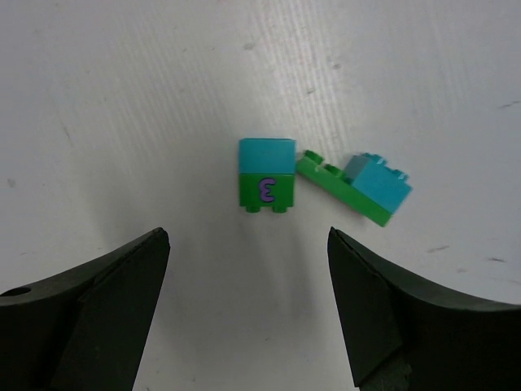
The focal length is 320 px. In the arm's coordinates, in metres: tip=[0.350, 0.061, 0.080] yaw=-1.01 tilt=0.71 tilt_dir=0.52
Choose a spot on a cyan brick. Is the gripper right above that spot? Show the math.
Cyan brick: at (261, 155)
Where the gripper would land: (247, 216)
Error right in the image ≈ 0.008 m
Error up in the image ≈ 0.037 m
Image right, in the arm's axes = (cos(yaw), sin(yaw)) = (cos(-1.01), sin(-1.01)) = (0.532, -0.847)
Image up, in the arm's axes = (-sin(yaw), cos(yaw)) = (0.847, 0.532)
Move = error right × image right + error up × image up = 0.008 × (0.532, -0.847) + 0.037 × (0.847, 0.532) = (0.036, 0.013) m
Goal = tip + move = (0.350, 0.061) + (0.036, 0.013) = (0.386, 0.074) m
Length of the move = √(0.036² + 0.013²) = 0.038 m
Lined up (within 0.02 m)? 0.038 ≥ 0.02, so no
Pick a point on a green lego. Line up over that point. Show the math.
Green lego: at (326, 175)
Where the gripper would land: (247, 216)
Error right in the image ≈ 0.045 m
Error up in the image ≈ 0.025 m
Image right, in the arm's axes = (cos(yaw), sin(yaw)) = (cos(-1.01), sin(-1.01)) = (0.532, -0.847)
Image up, in the arm's axes = (-sin(yaw), cos(yaw)) = (0.847, 0.532)
Move = error right × image right + error up × image up = 0.045 × (0.532, -0.847) + 0.025 × (0.847, 0.532) = (0.045, -0.025) m
Goal = tip + move = (0.350, 0.061) + (0.045, -0.025) = (0.395, 0.036) m
Length of the move = √(0.045² + (-0.025)²) = 0.051 m
Lined up before the move (within 0.02 m)? 0.051 ≥ 0.02, so no
